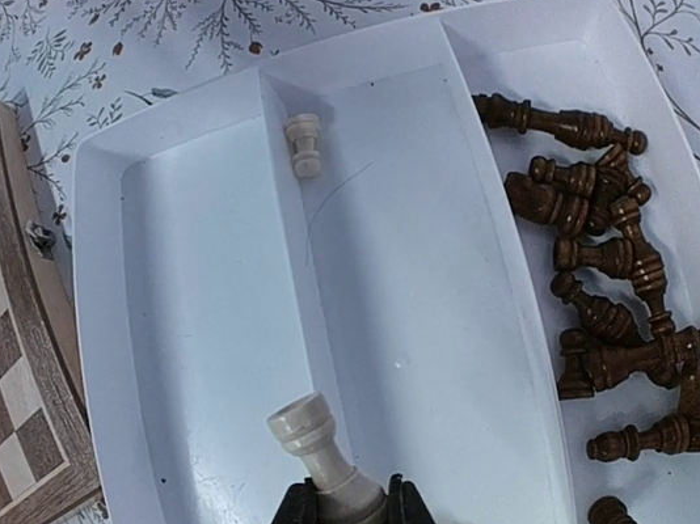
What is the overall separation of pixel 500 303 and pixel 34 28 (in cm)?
42.1

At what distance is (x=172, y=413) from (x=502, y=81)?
8.61 inches

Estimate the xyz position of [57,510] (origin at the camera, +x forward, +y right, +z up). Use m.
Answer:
(0.168, -0.149, -0.125)

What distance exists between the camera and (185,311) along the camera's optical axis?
19.8cm

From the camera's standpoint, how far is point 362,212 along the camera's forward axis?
7.48 inches

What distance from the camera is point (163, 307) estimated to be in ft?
0.661

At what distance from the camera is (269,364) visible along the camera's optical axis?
18.5cm

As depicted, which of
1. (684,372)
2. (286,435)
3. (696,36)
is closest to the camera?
(286,435)

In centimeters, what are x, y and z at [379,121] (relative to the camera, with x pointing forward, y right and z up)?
(19.7, 1.3, 6.4)

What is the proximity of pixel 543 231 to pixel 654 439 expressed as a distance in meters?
0.097

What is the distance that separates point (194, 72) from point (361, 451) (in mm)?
215

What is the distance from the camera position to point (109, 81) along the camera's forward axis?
245 millimetres

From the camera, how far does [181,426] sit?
0.188 metres

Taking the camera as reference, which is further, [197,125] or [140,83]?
[140,83]

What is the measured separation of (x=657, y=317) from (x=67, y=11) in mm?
443

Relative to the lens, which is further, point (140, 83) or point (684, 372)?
point (140, 83)

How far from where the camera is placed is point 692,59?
17.3 centimetres

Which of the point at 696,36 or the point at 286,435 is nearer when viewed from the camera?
the point at 286,435

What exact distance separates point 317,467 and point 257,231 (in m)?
0.130

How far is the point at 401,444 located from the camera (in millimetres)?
167

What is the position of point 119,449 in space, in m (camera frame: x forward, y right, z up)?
(0.170, -0.103, -0.084)

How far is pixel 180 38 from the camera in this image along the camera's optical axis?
238 millimetres

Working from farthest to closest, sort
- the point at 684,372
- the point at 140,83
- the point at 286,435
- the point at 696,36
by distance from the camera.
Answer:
the point at 140,83
the point at 696,36
the point at 684,372
the point at 286,435
